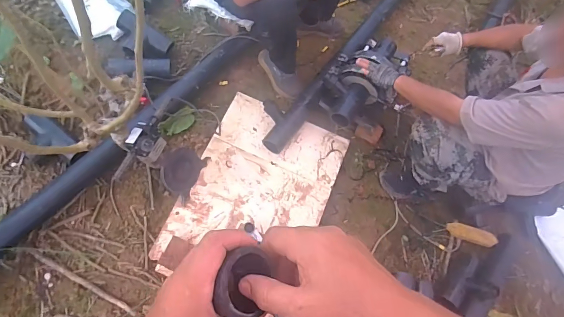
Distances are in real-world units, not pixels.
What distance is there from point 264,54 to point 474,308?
4.367ft

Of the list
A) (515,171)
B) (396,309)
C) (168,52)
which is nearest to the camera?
(396,309)

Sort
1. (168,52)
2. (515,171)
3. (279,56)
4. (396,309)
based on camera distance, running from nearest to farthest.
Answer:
(396,309) < (515,171) < (279,56) < (168,52)

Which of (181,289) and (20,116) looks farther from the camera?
(20,116)

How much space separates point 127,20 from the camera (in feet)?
4.86

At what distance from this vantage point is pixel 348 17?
1790mm

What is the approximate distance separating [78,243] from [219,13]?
1066mm

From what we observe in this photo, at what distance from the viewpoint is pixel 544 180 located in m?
1.09

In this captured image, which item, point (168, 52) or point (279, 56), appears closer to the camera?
point (279, 56)

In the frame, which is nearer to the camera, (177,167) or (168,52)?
(177,167)

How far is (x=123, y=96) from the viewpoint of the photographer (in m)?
0.98

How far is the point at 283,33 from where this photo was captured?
1.27 m

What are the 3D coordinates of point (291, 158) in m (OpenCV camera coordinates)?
(0.040, -0.001, 1.438)

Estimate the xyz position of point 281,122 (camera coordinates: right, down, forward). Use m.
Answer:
(-0.001, -0.150, 1.445)

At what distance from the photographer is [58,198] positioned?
49.52 inches

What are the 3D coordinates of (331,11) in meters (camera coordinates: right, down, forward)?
(0.237, -0.707, 1.652)

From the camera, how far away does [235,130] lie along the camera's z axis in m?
1.45

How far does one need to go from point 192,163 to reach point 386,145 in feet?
2.82

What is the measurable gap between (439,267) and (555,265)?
1.673 ft

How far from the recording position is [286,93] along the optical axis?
5.183ft

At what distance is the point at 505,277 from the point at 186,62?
5.413ft

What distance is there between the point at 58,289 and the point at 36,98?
763 millimetres

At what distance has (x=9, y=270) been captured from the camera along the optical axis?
3.803 ft
